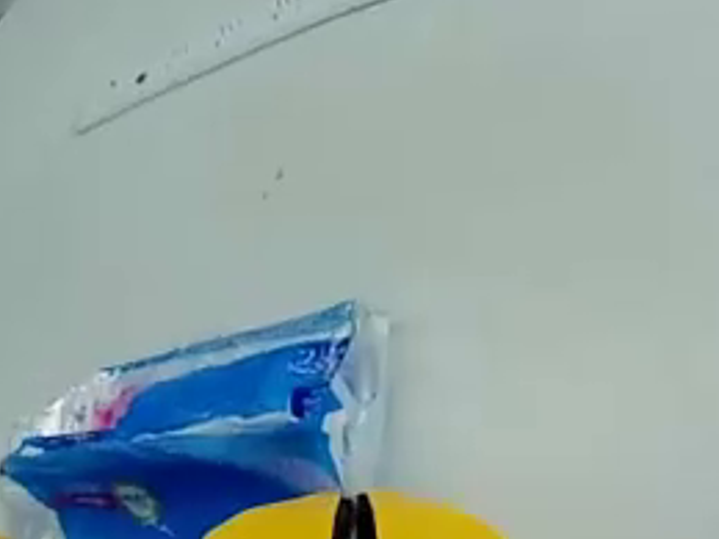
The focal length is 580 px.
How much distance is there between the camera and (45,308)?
0.284m

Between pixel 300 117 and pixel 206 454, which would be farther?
pixel 300 117

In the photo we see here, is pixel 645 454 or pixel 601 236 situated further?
pixel 601 236

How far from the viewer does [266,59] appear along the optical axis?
1.016ft

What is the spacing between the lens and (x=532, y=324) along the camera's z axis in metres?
0.170

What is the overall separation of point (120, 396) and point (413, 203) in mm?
124

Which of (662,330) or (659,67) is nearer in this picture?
(662,330)

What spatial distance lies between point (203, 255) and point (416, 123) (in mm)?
107

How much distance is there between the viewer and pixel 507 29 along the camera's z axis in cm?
23.9

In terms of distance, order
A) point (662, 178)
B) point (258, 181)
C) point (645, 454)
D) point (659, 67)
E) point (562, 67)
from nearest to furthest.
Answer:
point (645, 454) → point (662, 178) → point (659, 67) → point (562, 67) → point (258, 181)

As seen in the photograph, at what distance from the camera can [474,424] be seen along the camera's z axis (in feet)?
0.533

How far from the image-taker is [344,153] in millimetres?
242

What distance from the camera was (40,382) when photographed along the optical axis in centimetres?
25.6

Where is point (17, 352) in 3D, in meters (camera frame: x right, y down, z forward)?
(-0.185, 0.048, 0.277)

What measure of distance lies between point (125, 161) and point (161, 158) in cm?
3.4

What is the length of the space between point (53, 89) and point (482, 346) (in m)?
0.454

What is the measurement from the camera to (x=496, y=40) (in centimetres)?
23.7

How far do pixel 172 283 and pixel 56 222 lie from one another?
134mm

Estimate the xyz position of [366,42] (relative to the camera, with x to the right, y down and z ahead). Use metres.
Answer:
(0.004, -0.113, 0.276)

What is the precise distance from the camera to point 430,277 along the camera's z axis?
0.194 m

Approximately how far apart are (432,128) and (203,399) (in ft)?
0.450

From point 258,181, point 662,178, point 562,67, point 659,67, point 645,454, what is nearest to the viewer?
point 645,454

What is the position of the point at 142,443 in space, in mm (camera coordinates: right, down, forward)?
(-63, 52, 158)
